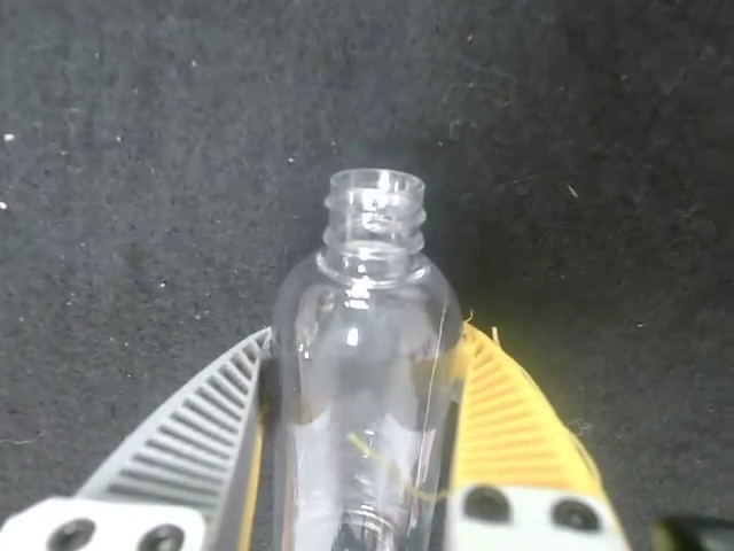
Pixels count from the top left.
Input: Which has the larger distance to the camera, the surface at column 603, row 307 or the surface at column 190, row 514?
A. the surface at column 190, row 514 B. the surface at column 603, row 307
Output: B
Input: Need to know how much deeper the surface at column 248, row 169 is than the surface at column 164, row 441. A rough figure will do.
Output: 2 cm
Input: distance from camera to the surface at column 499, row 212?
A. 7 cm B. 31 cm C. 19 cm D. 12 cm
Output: D
